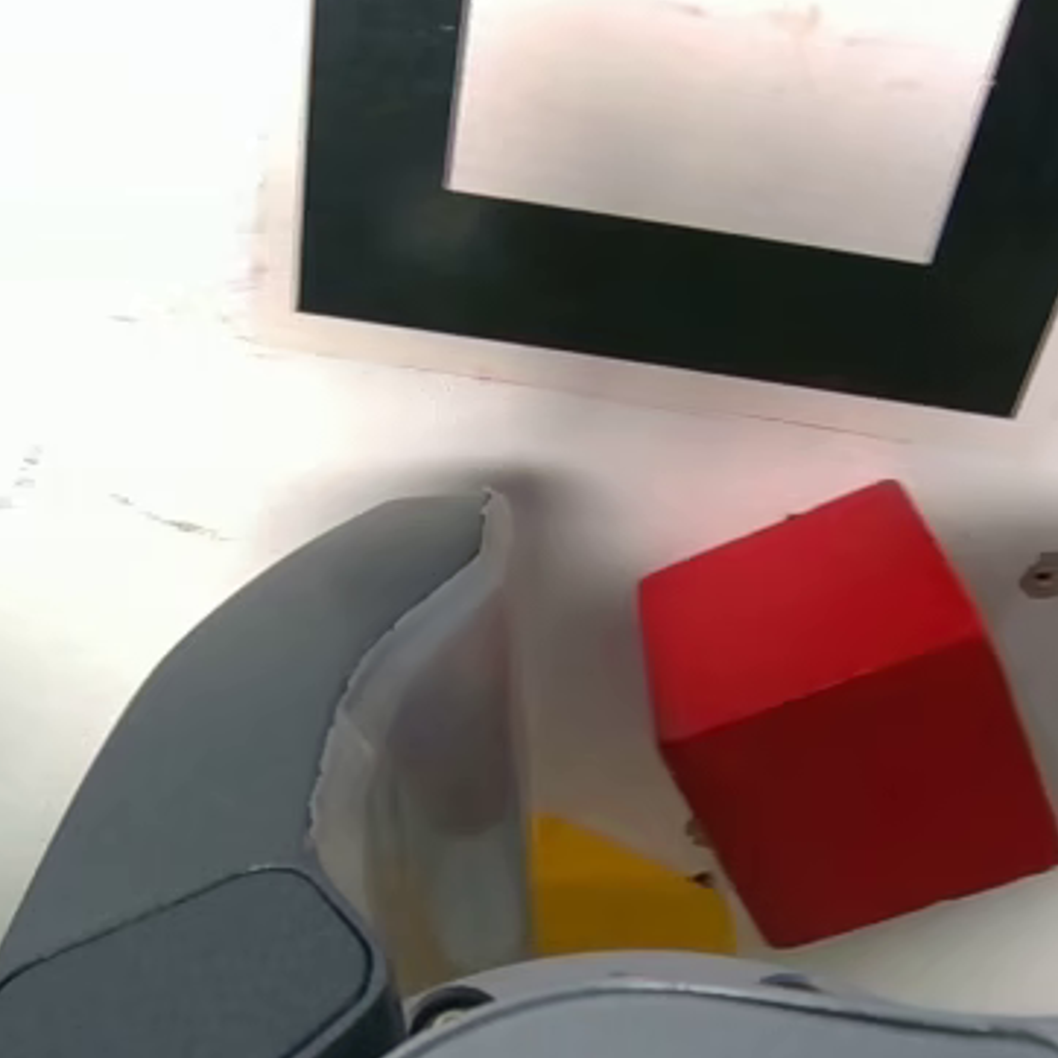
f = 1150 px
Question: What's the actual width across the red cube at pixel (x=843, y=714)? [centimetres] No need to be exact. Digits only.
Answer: 4

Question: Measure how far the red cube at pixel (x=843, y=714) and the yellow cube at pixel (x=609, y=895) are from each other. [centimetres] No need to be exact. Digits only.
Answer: 8

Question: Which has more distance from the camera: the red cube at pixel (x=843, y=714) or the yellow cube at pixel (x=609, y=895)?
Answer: yellow cube

